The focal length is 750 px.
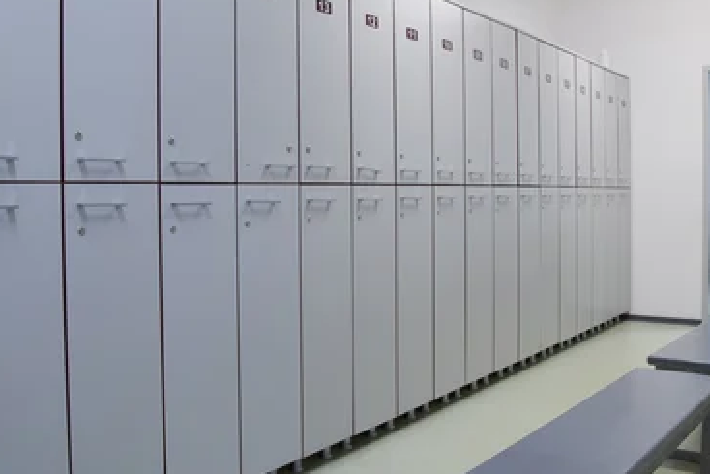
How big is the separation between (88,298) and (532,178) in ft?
12.9

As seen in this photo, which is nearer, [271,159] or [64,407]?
[64,407]

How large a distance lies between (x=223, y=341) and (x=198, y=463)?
0.47 m

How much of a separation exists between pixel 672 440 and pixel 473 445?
1.46 meters

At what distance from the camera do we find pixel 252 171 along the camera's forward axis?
3104 millimetres

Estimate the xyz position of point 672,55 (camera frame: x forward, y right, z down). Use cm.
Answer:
(740, 308, -177)

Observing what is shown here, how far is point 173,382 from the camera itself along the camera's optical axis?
2780 mm

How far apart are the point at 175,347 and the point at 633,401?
1.72m

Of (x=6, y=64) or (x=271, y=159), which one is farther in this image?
(x=271, y=159)

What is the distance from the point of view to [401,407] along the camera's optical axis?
4.13 metres

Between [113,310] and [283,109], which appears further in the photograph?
[283,109]

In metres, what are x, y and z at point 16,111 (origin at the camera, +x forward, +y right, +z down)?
(2.23, -1.04, -0.39)

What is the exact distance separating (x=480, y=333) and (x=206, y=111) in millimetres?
2752

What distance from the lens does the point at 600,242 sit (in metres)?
6.94

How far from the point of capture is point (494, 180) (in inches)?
201

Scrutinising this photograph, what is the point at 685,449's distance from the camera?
3.95 metres

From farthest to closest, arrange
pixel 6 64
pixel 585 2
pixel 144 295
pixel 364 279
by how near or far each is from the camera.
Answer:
1. pixel 585 2
2. pixel 364 279
3. pixel 144 295
4. pixel 6 64

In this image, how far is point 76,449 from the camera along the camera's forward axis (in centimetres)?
244

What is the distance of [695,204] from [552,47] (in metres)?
2.51

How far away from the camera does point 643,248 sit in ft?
25.2

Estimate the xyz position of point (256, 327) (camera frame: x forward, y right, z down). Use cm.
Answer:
(316, -42, 38)

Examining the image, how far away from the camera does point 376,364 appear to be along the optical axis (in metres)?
3.92

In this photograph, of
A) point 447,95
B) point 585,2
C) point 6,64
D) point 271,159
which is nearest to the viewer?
point 6,64
